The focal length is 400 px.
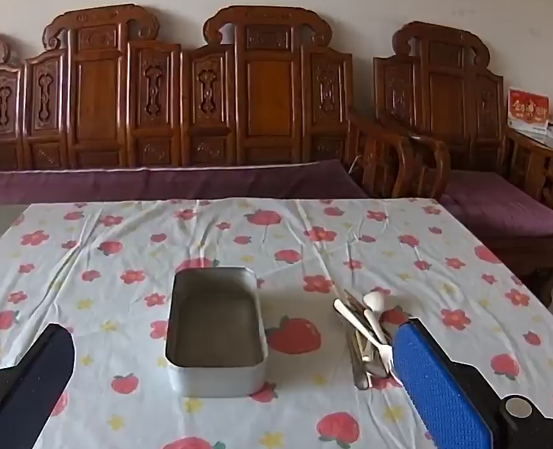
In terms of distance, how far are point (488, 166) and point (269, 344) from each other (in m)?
1.583

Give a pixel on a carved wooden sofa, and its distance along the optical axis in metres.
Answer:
(170, 112), 1.471 metres

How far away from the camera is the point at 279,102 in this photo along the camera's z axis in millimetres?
1516

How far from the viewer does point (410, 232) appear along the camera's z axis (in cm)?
85.1

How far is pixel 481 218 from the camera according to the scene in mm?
1145

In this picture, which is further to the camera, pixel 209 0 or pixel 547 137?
pixel 547 137

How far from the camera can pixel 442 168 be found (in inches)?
42.30

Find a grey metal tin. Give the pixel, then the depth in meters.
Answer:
(216,331), 0.541 meters

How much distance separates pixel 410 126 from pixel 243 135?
2.339 ft

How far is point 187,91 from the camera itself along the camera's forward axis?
1464mm

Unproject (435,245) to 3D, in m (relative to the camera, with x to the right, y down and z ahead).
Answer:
(0.343, 0.046, 0.801)

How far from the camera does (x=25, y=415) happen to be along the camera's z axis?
0.071 m

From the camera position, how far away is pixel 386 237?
824mm

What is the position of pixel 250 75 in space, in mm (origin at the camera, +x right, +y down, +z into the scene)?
(-93, -586, 1479)

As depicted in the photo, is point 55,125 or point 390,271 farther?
point 55,125

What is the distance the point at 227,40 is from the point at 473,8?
117.0 centimetres

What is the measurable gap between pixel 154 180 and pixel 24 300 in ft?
2.770

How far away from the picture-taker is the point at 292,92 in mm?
1513

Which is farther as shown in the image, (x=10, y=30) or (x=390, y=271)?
(x=10, y=30)
